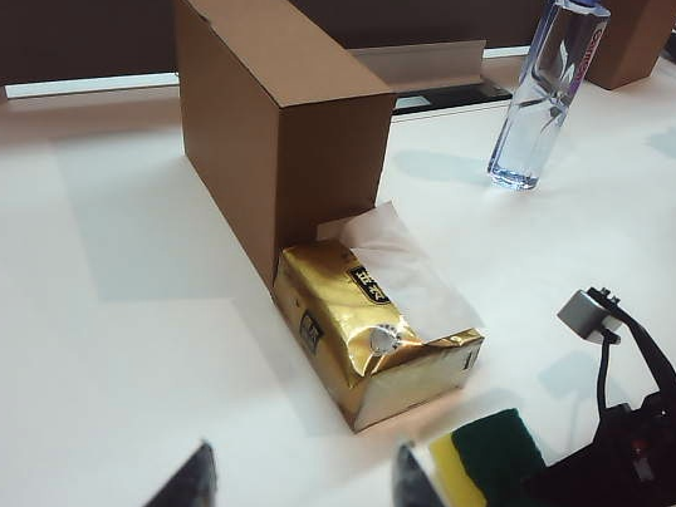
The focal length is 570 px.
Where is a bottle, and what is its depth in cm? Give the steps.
Position in the image: (573, 20)
Edge pixels: (523, 69), (575, 90)
Size in the image = √((575 − 523)² + (90 − 69)²) = 56 px
Real size ≈ 5.8 cm
Distance = focal length × real size / size in the image = 570 × 5.8 / 56 = 59.0 cm
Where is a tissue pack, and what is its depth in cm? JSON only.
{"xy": [376, 368], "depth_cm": 36.0}
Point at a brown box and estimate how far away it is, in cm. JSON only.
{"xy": [287, 118], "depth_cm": 37.1}
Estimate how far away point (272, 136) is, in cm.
38.5
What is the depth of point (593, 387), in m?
0.451
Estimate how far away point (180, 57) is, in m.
0.540
